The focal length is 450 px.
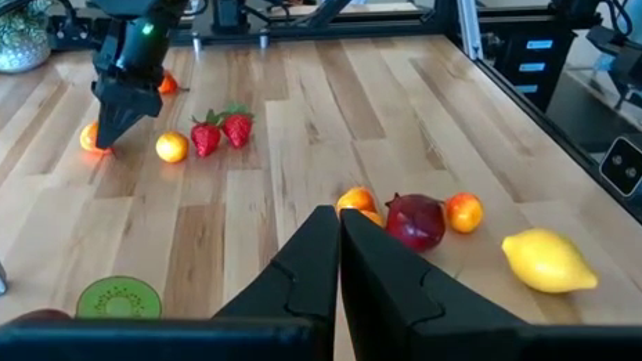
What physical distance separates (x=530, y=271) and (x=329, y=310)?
31.1cm

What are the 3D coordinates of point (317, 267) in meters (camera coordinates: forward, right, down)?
(0.075, -0.001, 0.014)

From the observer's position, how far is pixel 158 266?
35.1 cm

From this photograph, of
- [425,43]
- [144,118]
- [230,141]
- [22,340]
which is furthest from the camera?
[425,43]

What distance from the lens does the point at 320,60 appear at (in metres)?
0.680

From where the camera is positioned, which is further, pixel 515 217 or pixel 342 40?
pixel 342 40

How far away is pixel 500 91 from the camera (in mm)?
604

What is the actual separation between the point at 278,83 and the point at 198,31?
20.2 cm

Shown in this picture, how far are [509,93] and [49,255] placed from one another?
557 mm

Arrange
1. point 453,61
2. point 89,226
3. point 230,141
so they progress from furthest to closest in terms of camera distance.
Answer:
point 453,61
point 230,141
point 89,226

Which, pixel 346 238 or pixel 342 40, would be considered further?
pixel 342 40

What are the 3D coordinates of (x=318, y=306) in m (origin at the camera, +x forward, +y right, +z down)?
(0.063, 0.000, 0.017)

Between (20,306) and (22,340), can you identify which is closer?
(22,340)

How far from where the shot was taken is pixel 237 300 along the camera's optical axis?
6.4 centimetres

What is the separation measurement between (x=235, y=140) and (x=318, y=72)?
0.717 ft

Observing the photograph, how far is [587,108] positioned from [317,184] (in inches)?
92.98

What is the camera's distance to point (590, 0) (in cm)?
75.1

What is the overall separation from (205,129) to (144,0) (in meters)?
0.153

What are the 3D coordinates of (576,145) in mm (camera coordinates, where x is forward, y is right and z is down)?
(501, 278, -38)

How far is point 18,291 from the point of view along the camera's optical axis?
12.86 inches

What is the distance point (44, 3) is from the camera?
56.8cm

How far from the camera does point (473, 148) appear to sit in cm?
49.7

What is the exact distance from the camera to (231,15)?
0.695 meters
